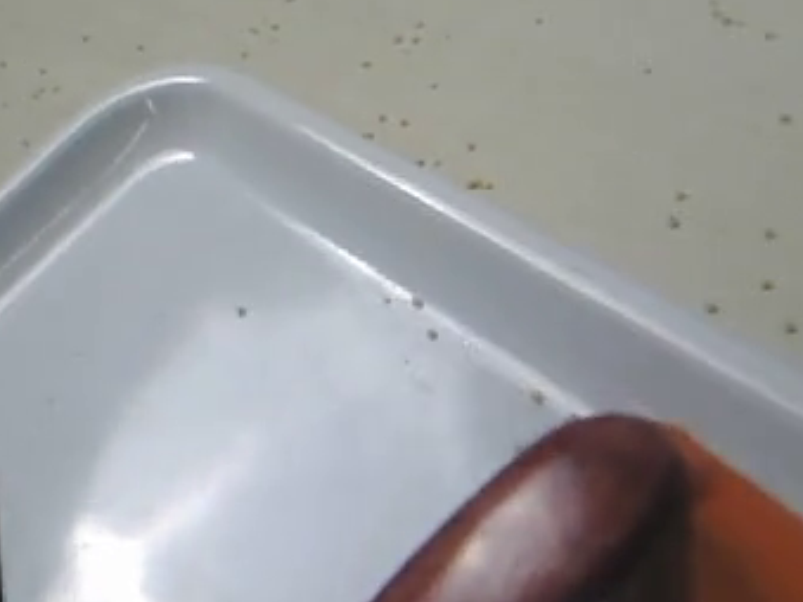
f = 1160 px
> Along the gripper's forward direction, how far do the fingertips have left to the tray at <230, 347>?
About 8.3 cm.
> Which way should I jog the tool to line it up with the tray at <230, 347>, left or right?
Left, no doubt.
